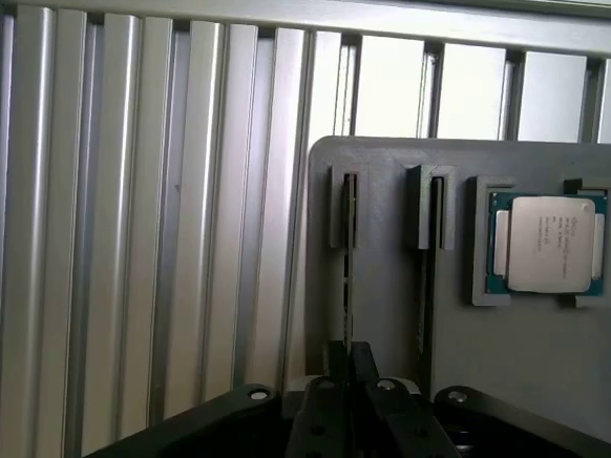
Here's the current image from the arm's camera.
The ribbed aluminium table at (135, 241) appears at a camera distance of 20 cm.
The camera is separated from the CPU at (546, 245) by 18 cm.
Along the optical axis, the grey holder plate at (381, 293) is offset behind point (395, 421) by 10 cm.
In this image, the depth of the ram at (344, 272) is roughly 19 cm.
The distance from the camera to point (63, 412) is 20 cm.
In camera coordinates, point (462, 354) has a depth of 19 cm.
